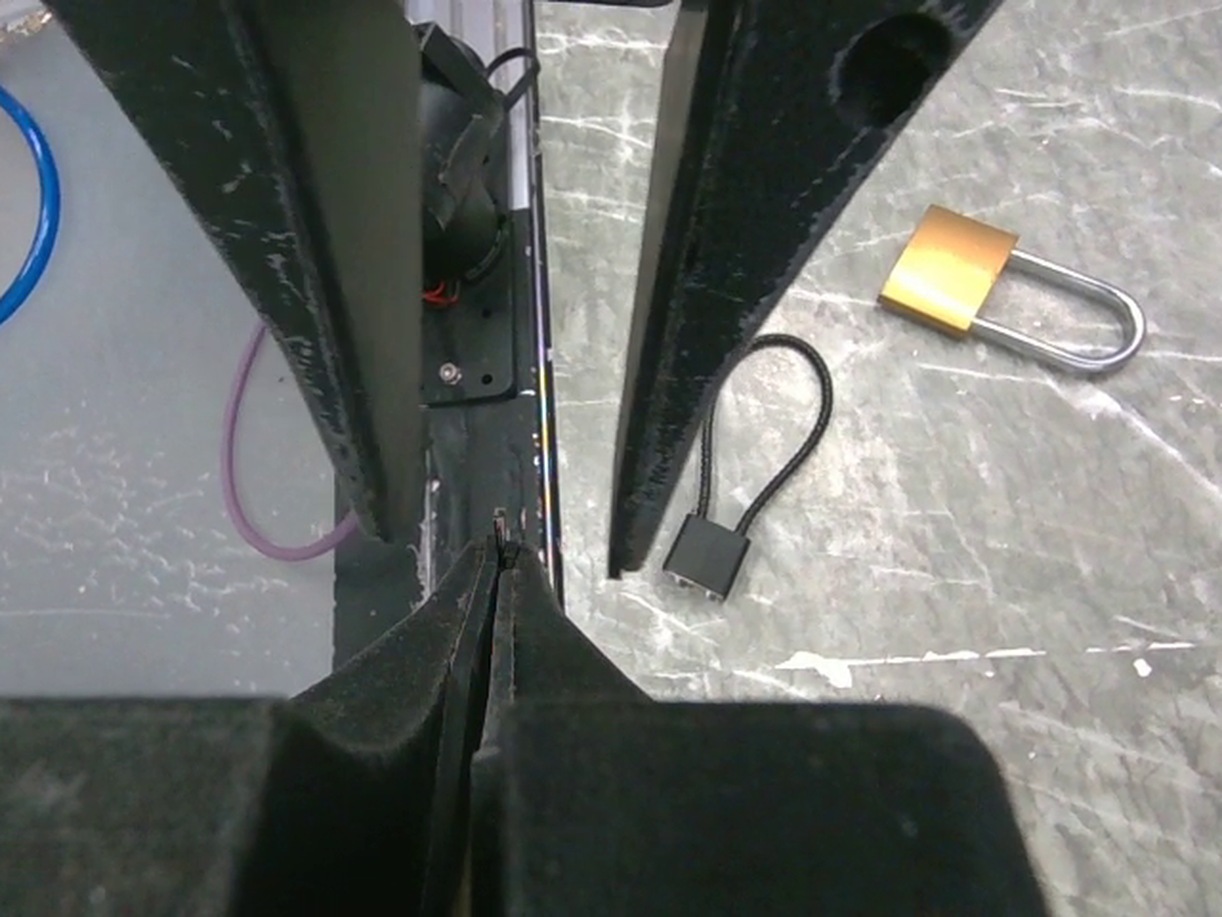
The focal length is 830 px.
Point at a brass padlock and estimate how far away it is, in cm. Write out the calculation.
Location: (959, 253)
Endpoints: (903, 253), (1139, 347)
Size in pixels = sqrt((1139 - 903)^2 + (347 - 253)^2) = 254 px
Actual size ≈ 11.4 cm
Depth = focal length * actual size / size in pixels = 830 * 11.4 / 254 = 37.3 cm
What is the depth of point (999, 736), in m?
0.363
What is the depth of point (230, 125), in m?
0.069
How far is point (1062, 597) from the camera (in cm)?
37.1
